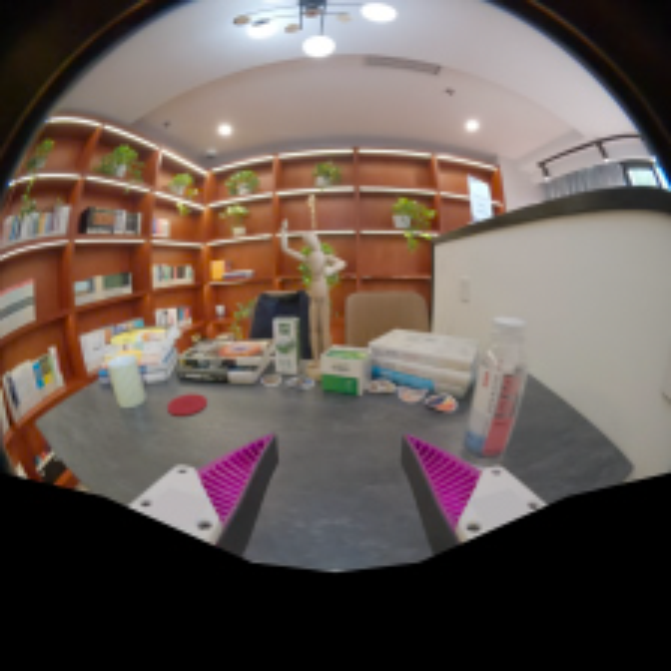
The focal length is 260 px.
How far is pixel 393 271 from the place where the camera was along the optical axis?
2.47m

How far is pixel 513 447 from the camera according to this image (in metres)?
0.28

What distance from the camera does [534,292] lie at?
0.51m

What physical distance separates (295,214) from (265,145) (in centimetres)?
86.6

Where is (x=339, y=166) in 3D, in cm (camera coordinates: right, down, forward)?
(2.8, -169.9, 225.9)

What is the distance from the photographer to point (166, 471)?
25.2 cm

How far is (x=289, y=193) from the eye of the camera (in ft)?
7.25

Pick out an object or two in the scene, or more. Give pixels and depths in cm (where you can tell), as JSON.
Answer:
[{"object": "table", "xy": [331, 480], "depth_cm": 27.2}, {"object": "shelves", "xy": [85, 256]}]

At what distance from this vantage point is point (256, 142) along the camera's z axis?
2.00 meters

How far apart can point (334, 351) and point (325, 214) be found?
2221mm

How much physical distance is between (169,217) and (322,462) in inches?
106.85

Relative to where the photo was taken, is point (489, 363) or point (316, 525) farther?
point (489, 363)

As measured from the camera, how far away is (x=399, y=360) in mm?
525

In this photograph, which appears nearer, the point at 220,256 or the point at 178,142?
the point at 178,142

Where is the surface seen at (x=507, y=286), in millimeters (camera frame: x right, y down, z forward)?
(503, -142, 644)

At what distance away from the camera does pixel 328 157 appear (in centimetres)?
220.1

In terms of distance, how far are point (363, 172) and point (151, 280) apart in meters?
2.20

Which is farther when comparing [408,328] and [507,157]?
[507,157]
